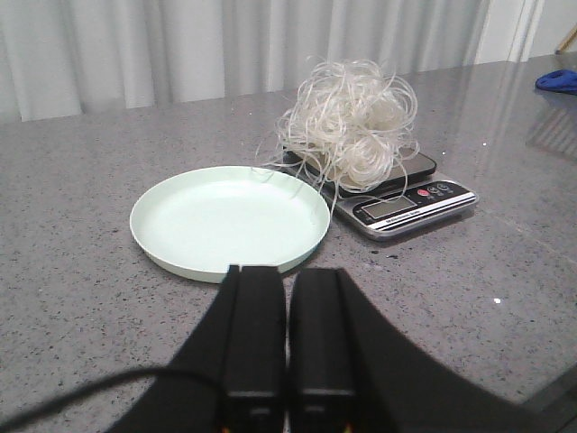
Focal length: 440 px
Which is nearer in depth, the surface at (463, 26) or the surface at (532, 139)? Answer: the surface at (532, 139)
Checking: how far is the surface at (305, 409) from my camera right now? Report lengths in centimetres. Answer: 7.6 cm
So how far away from us is the surface at (20, 321) in this picture? Report lengths in centimetres. Answer: 31.8 cm
how far away is the surface at (446, 299) from the camera in this shot
Report lengths in centimetres. Answer: 35.2 cm
Estimate how far the surface at (20, 321) lies from the surface at (200, 394) in the physical scene. Report lengths in centimetres. Answer: 31.3 cm
depth from camera for the surface at (161, 18)
Report lengths in centimetres. Answer: 71.4 cm
i need the depth for the surface at (200, 394)
Report lengths in centimetres. Answer: 6.8 cm
